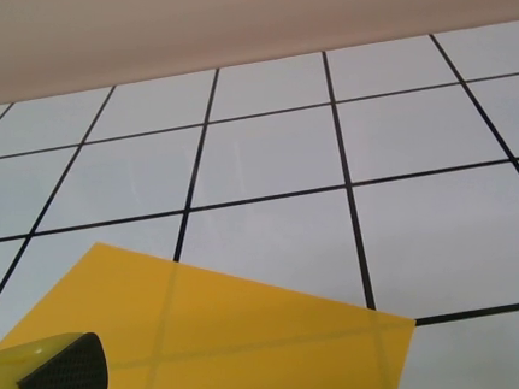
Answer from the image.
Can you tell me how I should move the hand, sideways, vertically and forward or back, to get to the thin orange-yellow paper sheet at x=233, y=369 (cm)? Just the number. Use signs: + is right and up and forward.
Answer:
[-4.1, -9.3, 8.0]
